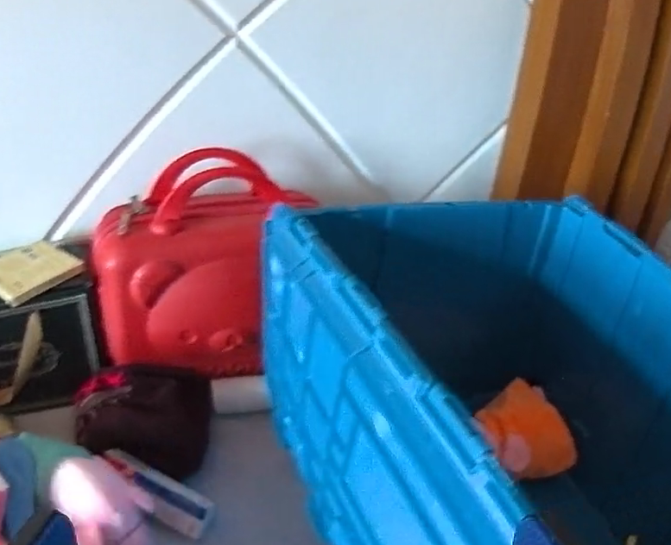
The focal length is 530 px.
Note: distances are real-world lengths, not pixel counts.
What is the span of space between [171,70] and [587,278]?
56.2 centimetres

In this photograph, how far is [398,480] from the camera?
0.959 ft

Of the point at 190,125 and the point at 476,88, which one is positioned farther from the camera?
the point at 476,88

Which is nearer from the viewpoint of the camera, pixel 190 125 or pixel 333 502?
pixel 333 502

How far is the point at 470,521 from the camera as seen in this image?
0.24 meters

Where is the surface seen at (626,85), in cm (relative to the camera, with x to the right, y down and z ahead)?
(46.3, -31.7, 73.5)

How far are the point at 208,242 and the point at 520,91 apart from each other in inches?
20.61

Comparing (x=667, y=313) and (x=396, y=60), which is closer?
(x=667, y=313)

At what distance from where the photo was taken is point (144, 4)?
21.51 inches

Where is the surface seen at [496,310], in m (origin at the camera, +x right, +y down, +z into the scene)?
(0.206, 0.045, 0.665)

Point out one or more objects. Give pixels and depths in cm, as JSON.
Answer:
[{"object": "pink plush", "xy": [109, 511], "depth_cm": 39.3}, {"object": "white quilted headboard", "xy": [48, 28], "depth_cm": 50.6}, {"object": "red toy suitcase", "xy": [186, 296], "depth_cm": 57.6}, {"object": "blue plastic crate", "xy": [394, 477], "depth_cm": 29.7}, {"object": "dark maroon pouch", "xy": [148, 421], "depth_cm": 52.6}, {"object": "yellow booklet", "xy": [31, 270], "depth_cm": 54.6}]

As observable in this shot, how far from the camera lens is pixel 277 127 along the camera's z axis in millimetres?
707

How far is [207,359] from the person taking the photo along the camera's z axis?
24.53 inches

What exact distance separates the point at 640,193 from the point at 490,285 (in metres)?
0.49

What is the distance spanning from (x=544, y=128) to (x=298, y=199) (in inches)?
15.89

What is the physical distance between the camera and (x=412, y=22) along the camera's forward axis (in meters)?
0.71

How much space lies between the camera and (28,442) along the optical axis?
1.471 ft

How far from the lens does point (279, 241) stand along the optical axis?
1.503 feet
